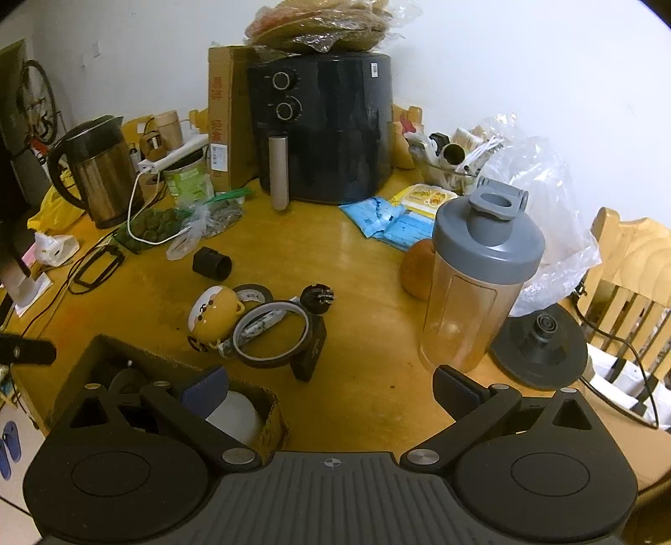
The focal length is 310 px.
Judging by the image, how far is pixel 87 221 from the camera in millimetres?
667

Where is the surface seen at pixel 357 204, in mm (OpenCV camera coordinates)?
(48, -159, 560)

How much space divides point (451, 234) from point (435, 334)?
0.372ft

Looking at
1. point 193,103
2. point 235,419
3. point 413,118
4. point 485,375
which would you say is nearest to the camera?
point 235,419

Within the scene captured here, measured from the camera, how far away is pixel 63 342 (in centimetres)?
36.9

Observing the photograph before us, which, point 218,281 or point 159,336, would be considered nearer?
point 159,336

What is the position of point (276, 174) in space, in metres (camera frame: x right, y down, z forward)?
(-0.092, -0.195, 0.497)

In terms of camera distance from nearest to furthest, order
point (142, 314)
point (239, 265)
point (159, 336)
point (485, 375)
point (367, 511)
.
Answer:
point (367, 511), point (485, 375), point (159, 336), point (142, 314), point (239, 265)

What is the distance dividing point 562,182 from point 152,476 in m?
0.516

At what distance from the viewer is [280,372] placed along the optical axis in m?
0.335

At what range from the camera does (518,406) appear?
0.079m

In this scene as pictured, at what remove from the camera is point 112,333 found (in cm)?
38.3

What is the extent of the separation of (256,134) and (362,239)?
0.981 feet

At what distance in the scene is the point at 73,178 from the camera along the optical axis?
53.2 cm

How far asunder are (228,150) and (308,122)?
19.1cm

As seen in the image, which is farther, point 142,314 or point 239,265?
point 239,265

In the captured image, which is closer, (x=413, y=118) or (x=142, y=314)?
(x=142, y=314)

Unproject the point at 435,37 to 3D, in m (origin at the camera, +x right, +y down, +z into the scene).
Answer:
(0.249, -0.606, 0.537)

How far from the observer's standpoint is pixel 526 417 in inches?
2.94

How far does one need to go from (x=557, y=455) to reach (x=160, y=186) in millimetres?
940

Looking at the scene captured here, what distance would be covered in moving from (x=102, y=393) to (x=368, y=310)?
34.4cm

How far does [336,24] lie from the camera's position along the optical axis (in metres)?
0.327

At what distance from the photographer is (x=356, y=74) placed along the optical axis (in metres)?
0.420
